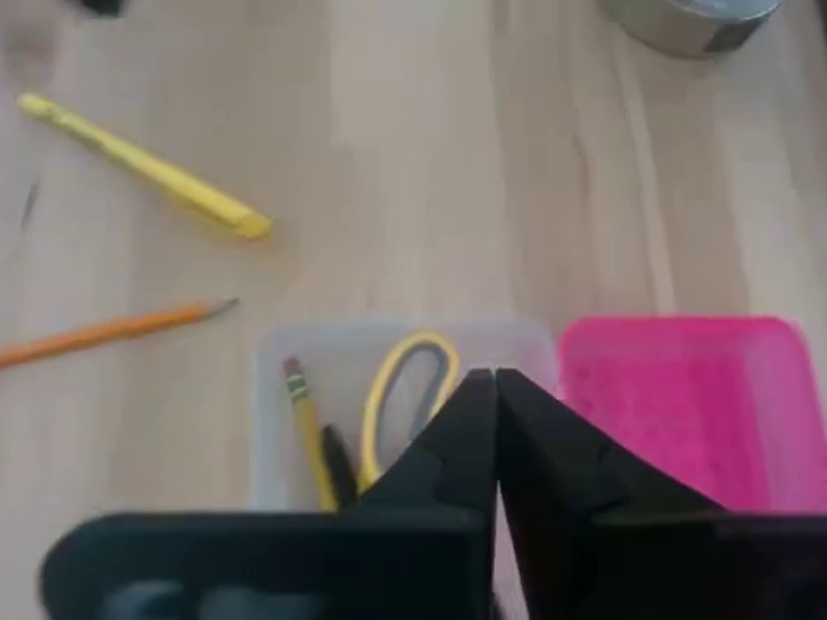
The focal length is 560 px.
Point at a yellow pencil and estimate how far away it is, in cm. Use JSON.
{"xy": [292, 369], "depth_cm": 26.0}
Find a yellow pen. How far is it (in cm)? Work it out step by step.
Position in the image: (223, 207)
Opposite edges: (24, 94), (266, 233)
Size in the image = √((266 - 24)² + (233 - 94)²) = 279 px
Actual size ≈ 13.5 cm
Distance from the camera = focal length × actual size / size in the image = 560 × 13.5 / 279 = 27.1 cm
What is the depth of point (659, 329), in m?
0.292
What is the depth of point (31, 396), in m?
0.239
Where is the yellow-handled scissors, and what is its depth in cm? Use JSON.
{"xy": [429, 343], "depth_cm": 27.1}
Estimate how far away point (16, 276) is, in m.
0.250
